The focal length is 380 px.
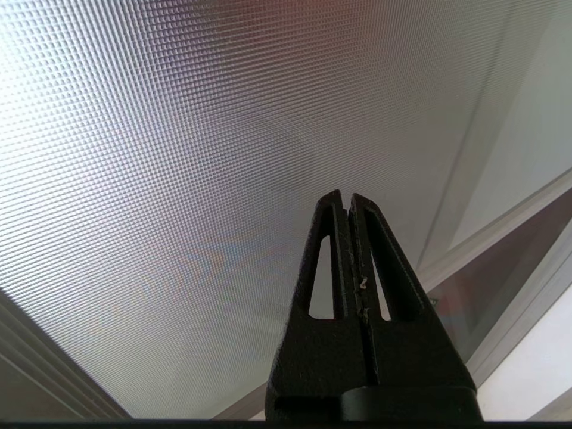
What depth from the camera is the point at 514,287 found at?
0.63 metres

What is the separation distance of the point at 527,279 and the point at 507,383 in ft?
1.10

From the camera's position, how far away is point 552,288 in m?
0.61

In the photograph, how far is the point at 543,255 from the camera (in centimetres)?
55.8

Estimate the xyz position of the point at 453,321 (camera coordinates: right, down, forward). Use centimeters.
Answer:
(32.4, 20.7, 72.3)

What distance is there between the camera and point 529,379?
2.320 feet

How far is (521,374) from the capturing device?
74.4cm

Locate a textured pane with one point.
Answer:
(139, 149)

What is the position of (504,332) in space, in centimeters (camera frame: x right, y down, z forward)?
(43.3, 23.5, 73.2)

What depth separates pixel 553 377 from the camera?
2.073ft

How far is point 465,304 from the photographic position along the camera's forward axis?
2.242 ft

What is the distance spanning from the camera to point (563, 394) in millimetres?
603
